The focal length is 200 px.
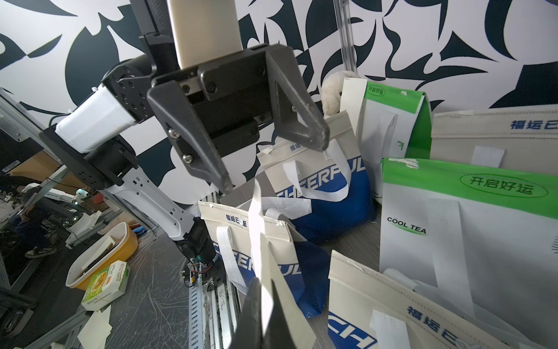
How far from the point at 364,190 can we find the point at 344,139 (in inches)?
4.50

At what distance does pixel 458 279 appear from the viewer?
0.193 m

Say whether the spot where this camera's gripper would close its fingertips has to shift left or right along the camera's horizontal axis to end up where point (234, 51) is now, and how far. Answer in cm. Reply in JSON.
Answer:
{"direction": "left", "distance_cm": 2.7}

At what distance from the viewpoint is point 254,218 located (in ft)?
0.341

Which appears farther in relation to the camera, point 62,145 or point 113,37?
point 113,37

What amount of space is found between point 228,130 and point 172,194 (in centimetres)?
74.9

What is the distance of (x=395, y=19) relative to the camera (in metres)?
0.549

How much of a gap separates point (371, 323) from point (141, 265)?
808 millimetres

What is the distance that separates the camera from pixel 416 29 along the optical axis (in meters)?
0.517

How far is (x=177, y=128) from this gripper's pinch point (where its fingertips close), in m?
0.098

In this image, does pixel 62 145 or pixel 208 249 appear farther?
pixel 208 249

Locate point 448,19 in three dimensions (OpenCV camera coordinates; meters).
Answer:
(0.412, -0.333, 0.445)

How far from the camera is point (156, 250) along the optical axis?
0.754 meters

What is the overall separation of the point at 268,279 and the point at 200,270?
0.569 metres

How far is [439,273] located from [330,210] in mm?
226

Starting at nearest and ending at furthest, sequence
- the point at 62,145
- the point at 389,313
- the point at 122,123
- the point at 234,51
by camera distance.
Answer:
the point at 234,51
the point at 389,313
the point at 122,123
the point at 62,145

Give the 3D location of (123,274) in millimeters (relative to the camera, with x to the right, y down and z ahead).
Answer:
(-502, 316, 675)

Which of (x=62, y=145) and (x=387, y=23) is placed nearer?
(x=62, y=145)

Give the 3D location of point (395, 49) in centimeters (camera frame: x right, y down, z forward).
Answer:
(38.6, -35.8, 59.2)

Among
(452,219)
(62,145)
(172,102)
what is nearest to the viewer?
(172,102)

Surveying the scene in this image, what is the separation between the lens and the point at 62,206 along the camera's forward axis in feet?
3.550

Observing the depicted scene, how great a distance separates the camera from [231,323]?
1.484 feet

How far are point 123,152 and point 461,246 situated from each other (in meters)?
0.535

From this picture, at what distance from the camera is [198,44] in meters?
0.137

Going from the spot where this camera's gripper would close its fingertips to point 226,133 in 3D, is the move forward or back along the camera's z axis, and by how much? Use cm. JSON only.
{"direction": "forward", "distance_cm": 7.0}

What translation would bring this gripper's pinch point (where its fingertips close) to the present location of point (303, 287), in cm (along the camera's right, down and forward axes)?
(6.1, 13.2, 24.9)

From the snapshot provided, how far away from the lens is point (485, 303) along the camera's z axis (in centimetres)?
21.5
